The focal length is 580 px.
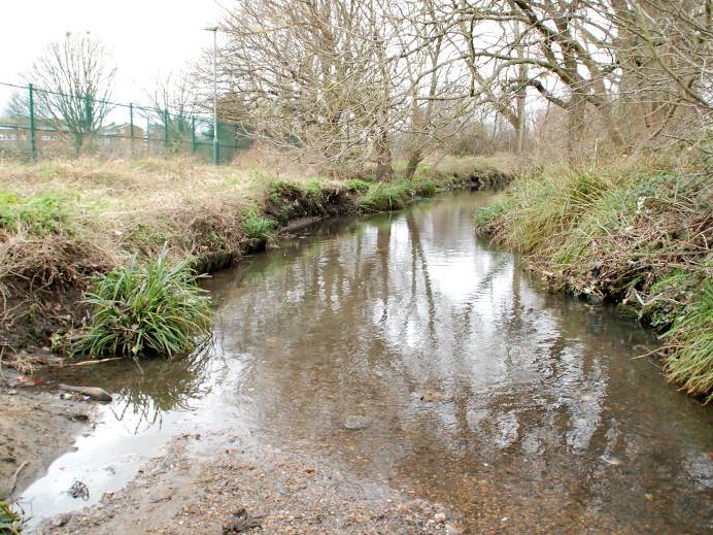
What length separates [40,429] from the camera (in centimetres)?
361

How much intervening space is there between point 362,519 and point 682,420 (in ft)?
8.36

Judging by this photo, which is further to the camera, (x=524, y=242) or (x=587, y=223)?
(x=524, y=242)

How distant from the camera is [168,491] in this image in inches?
120

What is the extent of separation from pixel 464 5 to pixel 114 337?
225 inches

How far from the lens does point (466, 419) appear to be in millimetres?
4029

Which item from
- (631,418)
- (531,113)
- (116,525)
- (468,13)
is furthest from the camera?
(531,113)

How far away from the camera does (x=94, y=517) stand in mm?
2806

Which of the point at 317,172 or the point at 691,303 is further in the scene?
the point at 317,172

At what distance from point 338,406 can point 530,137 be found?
1160cm

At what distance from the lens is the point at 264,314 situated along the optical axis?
6752mm

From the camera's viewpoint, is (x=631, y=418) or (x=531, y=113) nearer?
(x=631, y=418)

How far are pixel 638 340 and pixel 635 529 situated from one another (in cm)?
342

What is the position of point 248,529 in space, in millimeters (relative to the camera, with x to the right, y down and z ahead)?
(-505, 1229, 2710)

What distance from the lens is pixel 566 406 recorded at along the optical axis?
424cm

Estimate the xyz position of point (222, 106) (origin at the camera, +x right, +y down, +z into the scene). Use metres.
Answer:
(-5.70, -6.82, 24.49)

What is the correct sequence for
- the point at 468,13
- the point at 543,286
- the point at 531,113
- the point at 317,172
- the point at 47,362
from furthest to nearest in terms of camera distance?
the point at 317,172, the point at 531,113, the point at 543,286, the point at 468,13, the point at 47,362

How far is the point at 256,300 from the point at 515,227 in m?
5.45

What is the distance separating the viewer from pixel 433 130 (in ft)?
25.8

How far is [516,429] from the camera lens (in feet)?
12.7

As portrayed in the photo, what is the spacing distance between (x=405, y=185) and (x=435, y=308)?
50.8 ft

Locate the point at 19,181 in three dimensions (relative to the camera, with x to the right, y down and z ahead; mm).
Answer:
(-4936, -1251, 8437)

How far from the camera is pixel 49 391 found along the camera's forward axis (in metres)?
4.32
